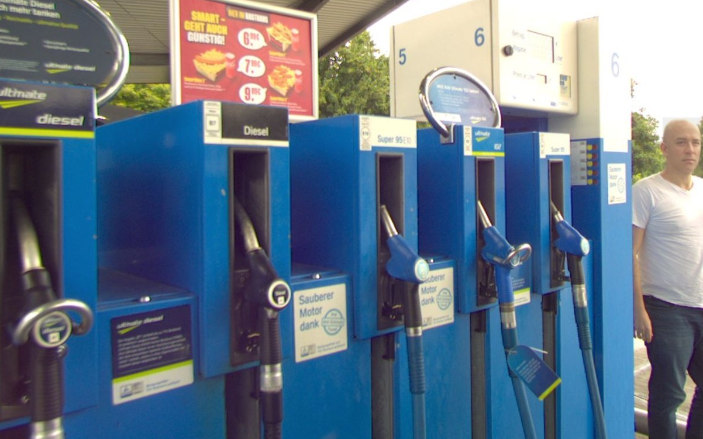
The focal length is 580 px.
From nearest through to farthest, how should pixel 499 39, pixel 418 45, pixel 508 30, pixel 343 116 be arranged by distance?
pixel 343 116 → pixel 508 30 → pixel 499 39 → pixel 418 45

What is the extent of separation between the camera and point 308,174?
1.56m

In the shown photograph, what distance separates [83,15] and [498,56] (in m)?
1.33

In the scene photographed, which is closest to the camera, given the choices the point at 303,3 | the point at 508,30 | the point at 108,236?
the point at 303,3

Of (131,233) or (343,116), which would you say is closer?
(343,116)

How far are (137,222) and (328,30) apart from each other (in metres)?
1.10

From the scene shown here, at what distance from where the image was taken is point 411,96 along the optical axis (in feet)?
5.11

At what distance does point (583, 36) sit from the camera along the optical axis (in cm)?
218

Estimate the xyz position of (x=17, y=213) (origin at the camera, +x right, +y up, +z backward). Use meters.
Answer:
(-0.82, 0.02, -1.45)

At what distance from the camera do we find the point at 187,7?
1428 mm

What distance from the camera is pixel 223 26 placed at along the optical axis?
4.23 feet

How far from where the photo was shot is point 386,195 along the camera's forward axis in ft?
6.12

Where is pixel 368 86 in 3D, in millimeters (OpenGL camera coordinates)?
(50, 363, -1622)

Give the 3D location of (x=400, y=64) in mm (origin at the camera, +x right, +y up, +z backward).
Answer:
(191, 575, -2201)

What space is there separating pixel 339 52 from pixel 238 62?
320 millimetres

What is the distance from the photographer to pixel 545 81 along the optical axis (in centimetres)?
174

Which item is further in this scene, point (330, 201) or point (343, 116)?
point (330, 201)

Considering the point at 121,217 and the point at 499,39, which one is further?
the point at 121,217

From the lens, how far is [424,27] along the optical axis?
2070 mm

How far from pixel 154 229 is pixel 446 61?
1350 millimetres

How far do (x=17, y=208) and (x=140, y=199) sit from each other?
0.65 meters

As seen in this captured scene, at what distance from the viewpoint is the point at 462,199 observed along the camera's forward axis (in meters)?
2.22

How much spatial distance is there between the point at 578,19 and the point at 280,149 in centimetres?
137
